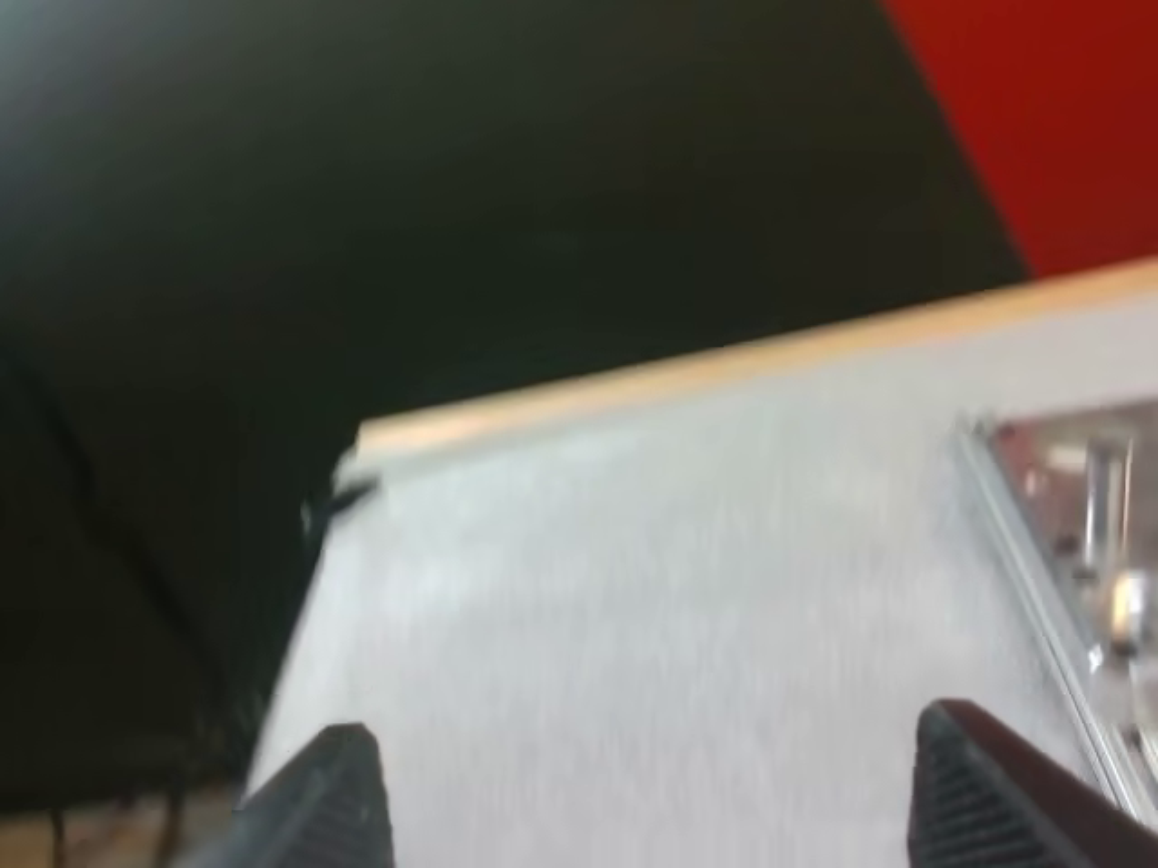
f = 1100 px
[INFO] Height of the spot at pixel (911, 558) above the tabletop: 0 cm
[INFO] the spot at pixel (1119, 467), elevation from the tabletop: 9 cm
